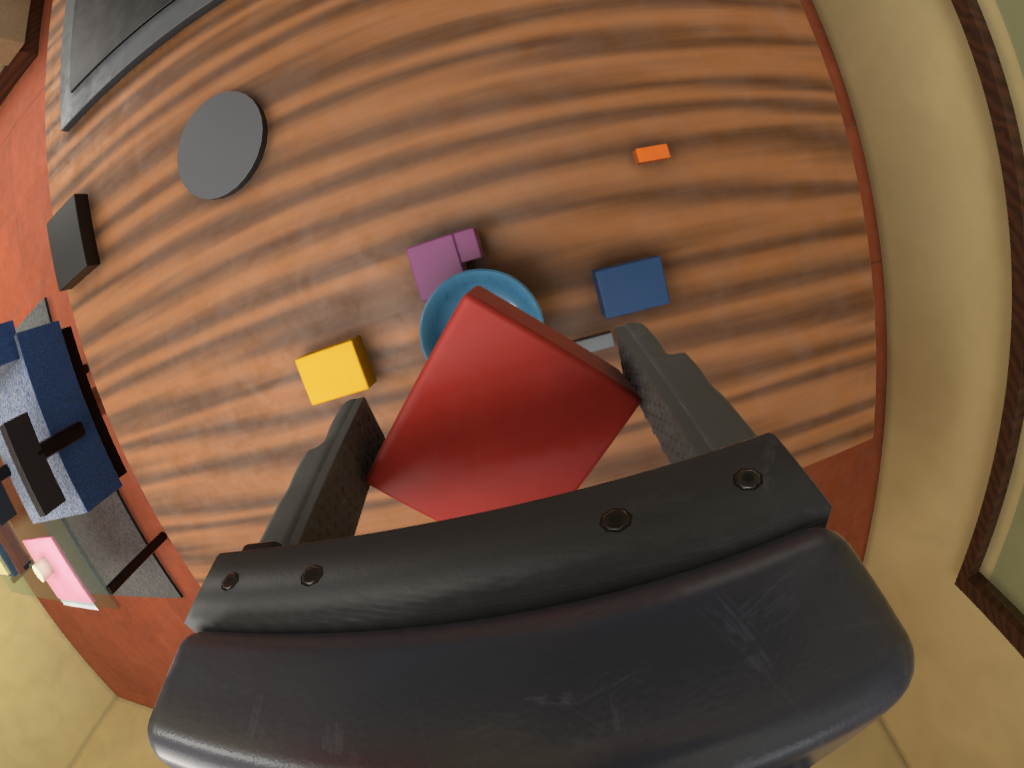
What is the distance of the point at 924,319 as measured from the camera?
978 mm

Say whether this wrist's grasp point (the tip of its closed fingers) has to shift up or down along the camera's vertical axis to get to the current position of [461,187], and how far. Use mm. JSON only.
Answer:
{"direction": "up", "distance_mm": 202}

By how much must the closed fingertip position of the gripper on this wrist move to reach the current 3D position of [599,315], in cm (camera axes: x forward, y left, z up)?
(30.2, -10.0, 7.3)

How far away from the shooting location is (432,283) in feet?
1.366

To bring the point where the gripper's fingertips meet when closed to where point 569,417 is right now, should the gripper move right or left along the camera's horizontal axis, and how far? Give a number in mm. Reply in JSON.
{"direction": "right", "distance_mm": 24}

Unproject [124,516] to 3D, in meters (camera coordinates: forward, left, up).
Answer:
(1.464, 1.850, -0.632)

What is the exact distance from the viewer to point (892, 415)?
4.076 feet

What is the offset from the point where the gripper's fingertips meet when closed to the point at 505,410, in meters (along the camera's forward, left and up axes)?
(-0.029, -0.005, -0.007)

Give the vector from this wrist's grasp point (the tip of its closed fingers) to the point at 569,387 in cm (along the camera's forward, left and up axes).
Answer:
(-3.2, -2.3, 0.0)

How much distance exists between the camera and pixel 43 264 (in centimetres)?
112.2

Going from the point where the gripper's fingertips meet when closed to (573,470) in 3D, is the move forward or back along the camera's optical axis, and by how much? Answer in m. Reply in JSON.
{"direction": "back", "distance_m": 0.024}

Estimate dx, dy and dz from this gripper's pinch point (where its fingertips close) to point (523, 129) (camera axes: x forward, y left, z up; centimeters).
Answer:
(24.4, -1.9, 26.1)

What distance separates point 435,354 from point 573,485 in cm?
5.8

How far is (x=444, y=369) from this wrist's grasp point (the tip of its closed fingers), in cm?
3.5

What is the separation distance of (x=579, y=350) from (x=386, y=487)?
0.076 meters

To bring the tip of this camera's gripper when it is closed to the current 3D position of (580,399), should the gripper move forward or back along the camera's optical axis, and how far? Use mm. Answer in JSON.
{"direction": "back", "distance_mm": 31}

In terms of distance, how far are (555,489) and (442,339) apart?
0.057 metres

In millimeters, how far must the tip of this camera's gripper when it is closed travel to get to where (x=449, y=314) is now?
265

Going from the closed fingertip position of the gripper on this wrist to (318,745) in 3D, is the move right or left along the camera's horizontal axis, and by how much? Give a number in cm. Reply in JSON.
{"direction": "left", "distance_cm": 1.6}

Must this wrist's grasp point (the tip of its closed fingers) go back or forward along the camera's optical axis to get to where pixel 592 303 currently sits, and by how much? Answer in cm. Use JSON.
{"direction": "forward", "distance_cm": 29.8}
